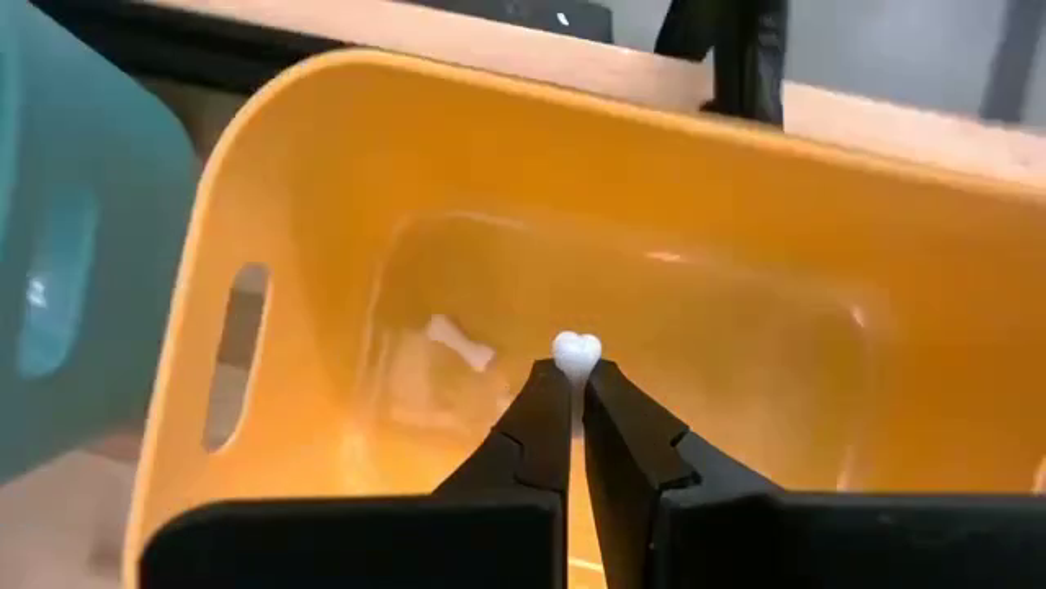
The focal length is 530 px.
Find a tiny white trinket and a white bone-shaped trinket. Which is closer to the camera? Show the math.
Tiny white trinket: pixel (576, 349), depth ≈ 10.4 cm
White bone-shaped trinket: pixel (460, 342), depth ≈ 18.2 cm
Comparison: 10.4 < 18.2
Closer: tiny white trinket
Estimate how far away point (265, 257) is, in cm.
12.8
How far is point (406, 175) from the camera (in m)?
0.160
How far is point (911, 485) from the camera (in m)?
0.148
